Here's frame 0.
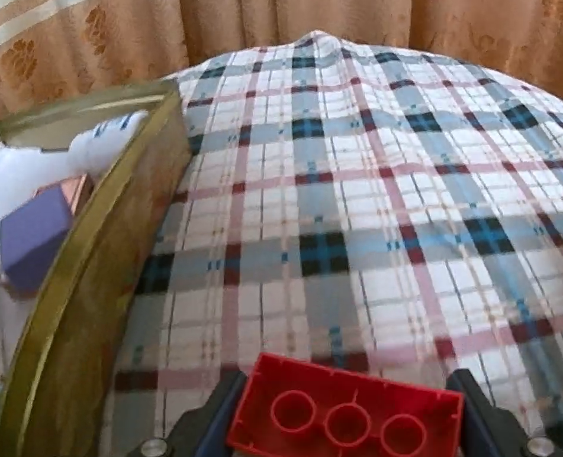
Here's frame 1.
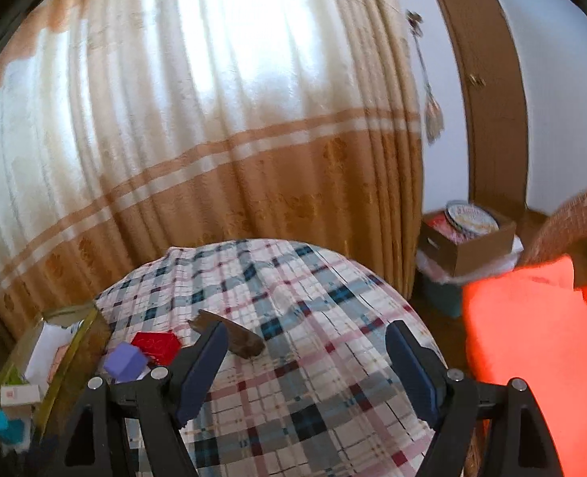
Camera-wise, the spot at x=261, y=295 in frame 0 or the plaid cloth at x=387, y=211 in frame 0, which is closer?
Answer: spot at x=261, y=295 in frame 0
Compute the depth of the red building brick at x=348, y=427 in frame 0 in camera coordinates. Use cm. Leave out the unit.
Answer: 8.8
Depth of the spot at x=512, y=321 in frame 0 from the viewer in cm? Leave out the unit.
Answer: 12.3
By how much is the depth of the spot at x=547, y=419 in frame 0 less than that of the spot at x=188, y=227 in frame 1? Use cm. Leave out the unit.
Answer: 48.6
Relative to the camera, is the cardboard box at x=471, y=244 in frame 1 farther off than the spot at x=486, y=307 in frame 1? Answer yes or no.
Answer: Yes
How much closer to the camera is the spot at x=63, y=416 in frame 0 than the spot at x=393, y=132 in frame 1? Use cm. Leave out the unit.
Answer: 54.9
